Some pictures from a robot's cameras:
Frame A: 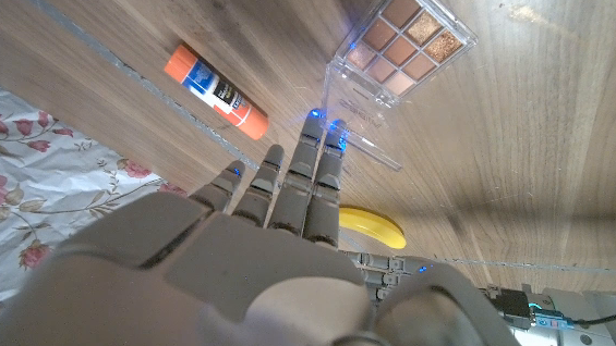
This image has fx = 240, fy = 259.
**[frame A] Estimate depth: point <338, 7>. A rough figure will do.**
Roughly 166 mm

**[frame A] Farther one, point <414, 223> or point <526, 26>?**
Point <414, 223>

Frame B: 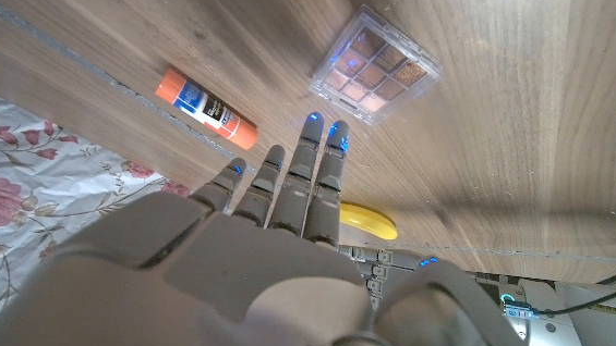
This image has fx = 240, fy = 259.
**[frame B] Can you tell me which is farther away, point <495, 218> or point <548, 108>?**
Point <495, 218>

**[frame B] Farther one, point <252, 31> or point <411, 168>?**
Point <411, 168>

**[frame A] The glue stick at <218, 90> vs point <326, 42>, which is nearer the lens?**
Point <326, 42>

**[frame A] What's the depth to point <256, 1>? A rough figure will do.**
Roughly 175 mm

